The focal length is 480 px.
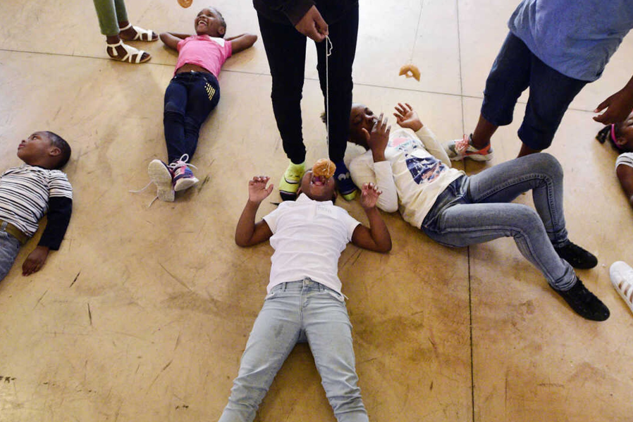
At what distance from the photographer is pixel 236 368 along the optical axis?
172 centimetres

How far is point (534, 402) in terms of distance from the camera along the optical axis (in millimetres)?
1599

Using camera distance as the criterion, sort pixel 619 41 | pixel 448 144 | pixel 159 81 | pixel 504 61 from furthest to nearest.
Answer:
pixel 159 81 → pixel 448 144 → pixel 504 61 → pixel 619 41

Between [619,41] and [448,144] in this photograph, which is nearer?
[619,41]

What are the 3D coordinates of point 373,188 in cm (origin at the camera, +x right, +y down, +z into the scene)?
(23, -9, 188)

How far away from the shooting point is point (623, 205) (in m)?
2.16

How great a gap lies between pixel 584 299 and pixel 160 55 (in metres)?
2.63

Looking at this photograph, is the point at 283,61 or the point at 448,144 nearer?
the point at 283,61

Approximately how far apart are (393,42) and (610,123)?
5.05ft

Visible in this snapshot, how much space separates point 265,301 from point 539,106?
4.24 feet

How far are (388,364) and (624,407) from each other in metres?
0.83

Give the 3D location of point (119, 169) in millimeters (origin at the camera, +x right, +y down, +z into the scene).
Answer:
(-934, -197, 2345)

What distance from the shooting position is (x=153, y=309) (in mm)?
1868

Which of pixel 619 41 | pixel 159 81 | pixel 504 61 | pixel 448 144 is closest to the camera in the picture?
pixel 619 41

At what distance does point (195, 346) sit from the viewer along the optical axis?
69.8 inches

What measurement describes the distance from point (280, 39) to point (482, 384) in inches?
54.2

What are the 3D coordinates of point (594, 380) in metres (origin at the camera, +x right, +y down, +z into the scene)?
(1.00, 0.61, 1.65)

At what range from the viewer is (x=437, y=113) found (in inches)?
102

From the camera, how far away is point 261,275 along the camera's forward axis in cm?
195

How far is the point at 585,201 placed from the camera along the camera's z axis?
2183 millimetres

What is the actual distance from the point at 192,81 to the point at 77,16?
1.21m

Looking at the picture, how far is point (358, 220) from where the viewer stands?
2119 millimetres

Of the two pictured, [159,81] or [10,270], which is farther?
[159,81]
